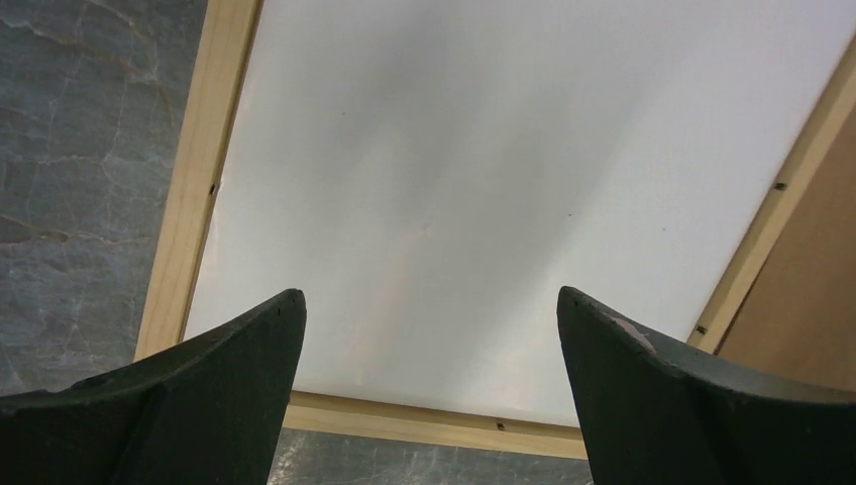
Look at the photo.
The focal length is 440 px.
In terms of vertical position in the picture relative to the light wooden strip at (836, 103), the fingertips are further down.
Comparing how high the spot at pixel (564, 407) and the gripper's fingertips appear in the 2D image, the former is lower.
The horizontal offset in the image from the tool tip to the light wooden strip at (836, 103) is 242 mm right.
